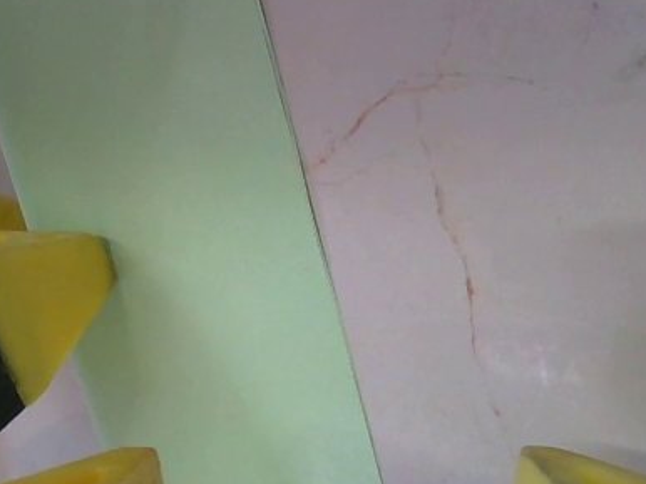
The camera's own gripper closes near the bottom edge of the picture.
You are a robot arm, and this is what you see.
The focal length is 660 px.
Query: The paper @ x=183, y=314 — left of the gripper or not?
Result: yes
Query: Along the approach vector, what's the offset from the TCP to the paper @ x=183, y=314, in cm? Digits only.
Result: 7.6
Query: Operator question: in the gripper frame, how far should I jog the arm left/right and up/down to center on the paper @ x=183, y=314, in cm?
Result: left by 4.0 and down by 2.1
